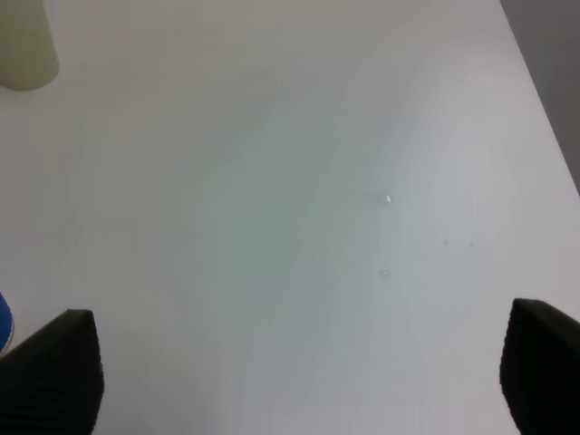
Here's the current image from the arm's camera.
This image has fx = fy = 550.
How far back from the lens is point (336, 282)? Answer in a sentence.
Answer:
The camera is 39.0 centimeters from point (336, 282).
depth of point (389, 231) relative to point (66, 327), how much more
Answer in a sentence.
Answer:
That's about 31.8 centimeters.
Does the camera see point (506, 160) from a shorter distance than point (37, 309)? Return a boolean.
Answer:
false
